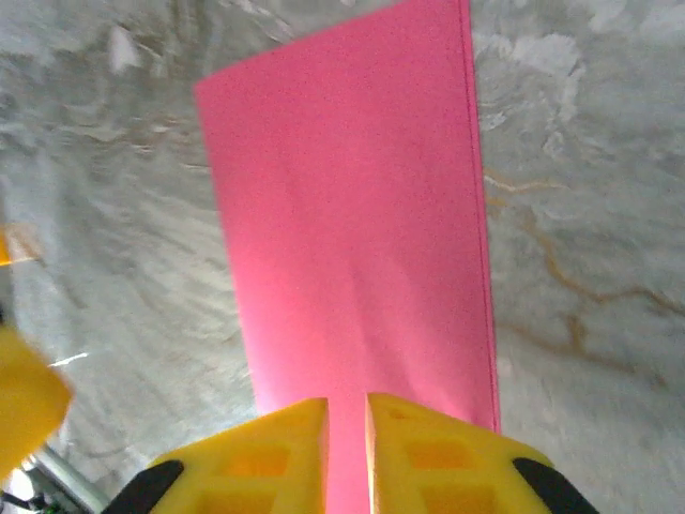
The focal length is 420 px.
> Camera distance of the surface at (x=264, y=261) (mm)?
About 149 mm.
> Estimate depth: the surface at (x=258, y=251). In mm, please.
About 149 mm.
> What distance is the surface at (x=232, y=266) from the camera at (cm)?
About 16 cm.
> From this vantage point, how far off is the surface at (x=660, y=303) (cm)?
About 8 cm.
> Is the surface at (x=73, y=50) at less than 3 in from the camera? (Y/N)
N.
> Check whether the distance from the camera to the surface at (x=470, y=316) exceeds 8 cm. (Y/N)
Y.
